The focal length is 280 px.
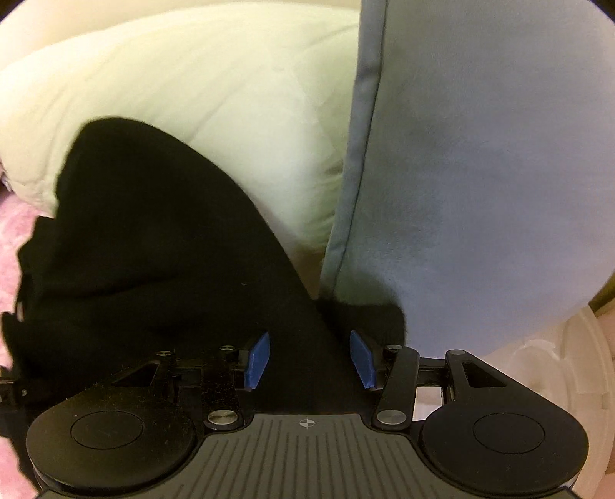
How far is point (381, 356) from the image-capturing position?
0.098 meters

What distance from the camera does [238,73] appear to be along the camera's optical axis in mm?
174

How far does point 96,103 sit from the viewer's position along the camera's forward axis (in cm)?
19.7

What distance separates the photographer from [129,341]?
19.4 cm

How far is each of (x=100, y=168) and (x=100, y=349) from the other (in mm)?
150

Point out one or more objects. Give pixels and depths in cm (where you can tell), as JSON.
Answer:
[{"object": "pale quilted cushion", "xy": [215, 127], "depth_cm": 18.7}, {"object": "blue pillow", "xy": [480, 164]}]

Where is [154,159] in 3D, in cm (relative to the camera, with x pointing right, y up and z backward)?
(-11.1, 7.9, -18.0)

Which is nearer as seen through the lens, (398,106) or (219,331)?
(398,106)

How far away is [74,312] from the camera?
0.614ft

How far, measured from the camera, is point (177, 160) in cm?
17.9

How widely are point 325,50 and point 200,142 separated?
4.58 inches

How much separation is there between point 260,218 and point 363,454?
164 millimetres

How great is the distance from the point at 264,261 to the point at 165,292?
0.083 metres

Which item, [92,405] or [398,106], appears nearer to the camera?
[92,405]

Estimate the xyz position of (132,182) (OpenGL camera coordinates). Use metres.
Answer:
(-0.133, 0.065, -0.186)

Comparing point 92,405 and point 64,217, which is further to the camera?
point 64,217

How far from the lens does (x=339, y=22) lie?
0.162 m

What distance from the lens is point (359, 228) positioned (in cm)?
15.9
